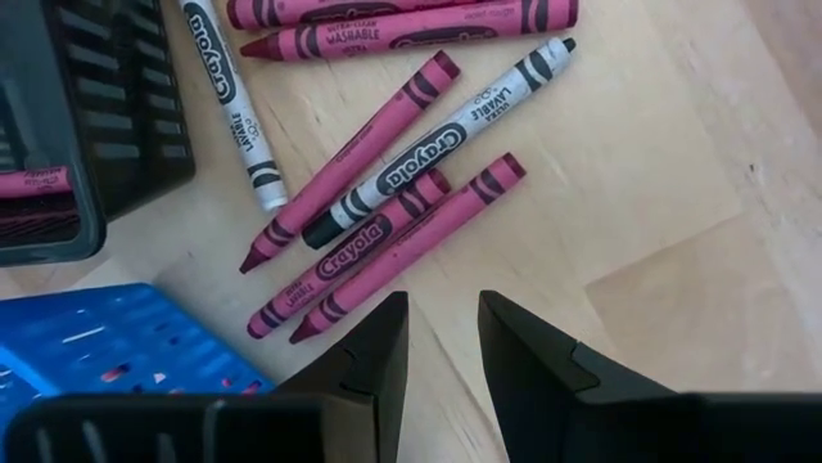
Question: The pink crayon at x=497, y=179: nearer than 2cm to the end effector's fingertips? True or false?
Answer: false

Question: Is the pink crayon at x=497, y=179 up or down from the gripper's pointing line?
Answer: up

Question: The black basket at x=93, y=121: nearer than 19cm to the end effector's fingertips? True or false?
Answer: true

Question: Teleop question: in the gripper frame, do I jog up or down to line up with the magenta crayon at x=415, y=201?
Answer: up

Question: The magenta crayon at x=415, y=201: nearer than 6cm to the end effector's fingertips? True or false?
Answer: true

